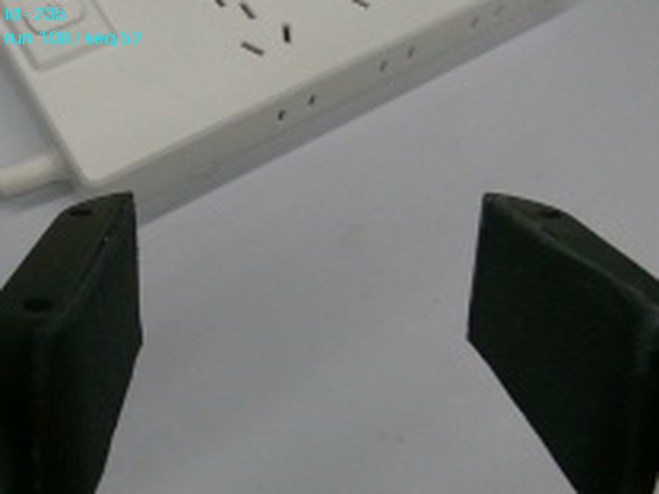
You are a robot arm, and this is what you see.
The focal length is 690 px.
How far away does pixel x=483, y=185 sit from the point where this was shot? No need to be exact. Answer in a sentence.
It's roughly 251mm from the lens.
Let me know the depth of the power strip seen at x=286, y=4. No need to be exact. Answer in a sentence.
That's 233mm.
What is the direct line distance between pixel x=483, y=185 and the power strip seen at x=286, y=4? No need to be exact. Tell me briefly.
Straight line: 93mm.
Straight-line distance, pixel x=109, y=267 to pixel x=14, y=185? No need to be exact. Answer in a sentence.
I get 138mm.
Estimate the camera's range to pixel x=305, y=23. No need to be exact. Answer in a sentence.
Pixel x=305, y=23 sits about 232mm away.
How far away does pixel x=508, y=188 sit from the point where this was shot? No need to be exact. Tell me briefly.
About 252mm.
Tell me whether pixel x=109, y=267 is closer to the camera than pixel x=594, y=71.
yes
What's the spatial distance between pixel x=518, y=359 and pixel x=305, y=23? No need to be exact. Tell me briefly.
Estimated: 165mm.
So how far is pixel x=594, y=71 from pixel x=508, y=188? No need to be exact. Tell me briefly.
approx 70mm
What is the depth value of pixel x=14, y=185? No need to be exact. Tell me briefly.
About 205mm.
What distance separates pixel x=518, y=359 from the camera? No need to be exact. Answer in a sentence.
It's about 100mm away.
